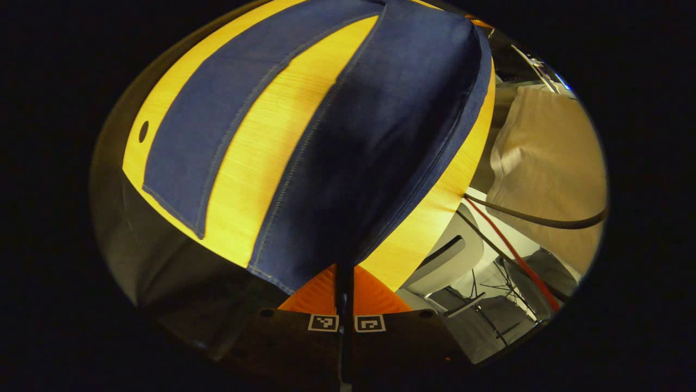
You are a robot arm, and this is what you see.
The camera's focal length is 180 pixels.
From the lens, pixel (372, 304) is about 8.2 centimetres away.
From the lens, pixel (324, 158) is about 18.4 centimetres away.
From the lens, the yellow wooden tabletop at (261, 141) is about 17.7 centimetres away.
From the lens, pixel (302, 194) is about 19.0 centimetres away.
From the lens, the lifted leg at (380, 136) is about 17.8 centimetres away.
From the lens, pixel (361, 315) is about 6.6 centimetres away.
